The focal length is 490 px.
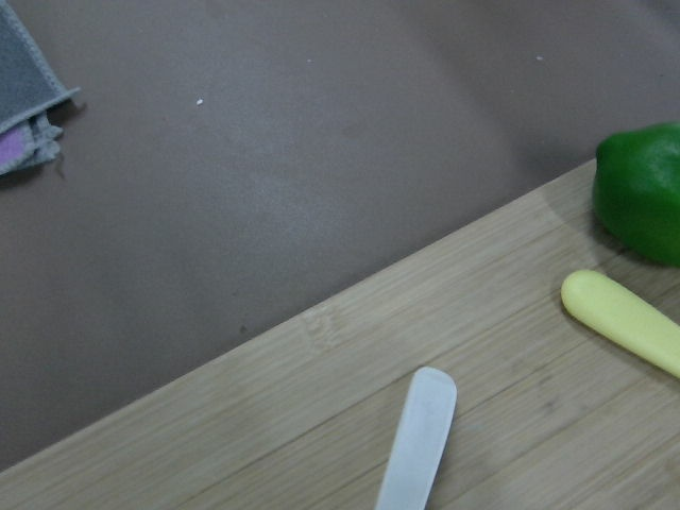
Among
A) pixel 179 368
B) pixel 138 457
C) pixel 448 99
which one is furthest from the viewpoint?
pixel 448 99

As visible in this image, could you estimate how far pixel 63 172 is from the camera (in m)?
0.239

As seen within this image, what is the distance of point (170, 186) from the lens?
0.776 ft

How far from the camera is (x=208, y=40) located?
0.883 feet

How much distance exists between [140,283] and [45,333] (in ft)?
0.145

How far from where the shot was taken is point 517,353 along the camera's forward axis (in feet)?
0.631

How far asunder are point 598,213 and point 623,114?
89mm

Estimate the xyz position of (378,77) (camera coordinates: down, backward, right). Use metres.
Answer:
(-0.094, -0.261, 0.020)

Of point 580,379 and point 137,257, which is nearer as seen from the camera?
point 580,379

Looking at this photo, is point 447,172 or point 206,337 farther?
point 447,172

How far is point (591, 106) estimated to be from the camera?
254mm

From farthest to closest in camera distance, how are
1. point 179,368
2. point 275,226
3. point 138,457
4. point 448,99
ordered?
point 448,99 > point 275,226 > point 179,368 > point 138,457

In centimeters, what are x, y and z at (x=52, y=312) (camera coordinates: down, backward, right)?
(2.6, -21.4, -12.6)

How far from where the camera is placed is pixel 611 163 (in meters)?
0.185

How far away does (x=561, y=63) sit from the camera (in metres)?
0.264

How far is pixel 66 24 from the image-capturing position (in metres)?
0.272

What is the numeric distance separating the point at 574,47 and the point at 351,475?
9.70 inches

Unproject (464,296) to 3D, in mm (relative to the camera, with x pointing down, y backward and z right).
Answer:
(18, -201, 50)

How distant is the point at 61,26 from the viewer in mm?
272

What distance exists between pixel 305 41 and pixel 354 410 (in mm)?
196

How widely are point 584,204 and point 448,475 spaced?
0.128m

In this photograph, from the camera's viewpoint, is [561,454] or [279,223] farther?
[279,223]

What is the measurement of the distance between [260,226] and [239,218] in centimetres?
1.1
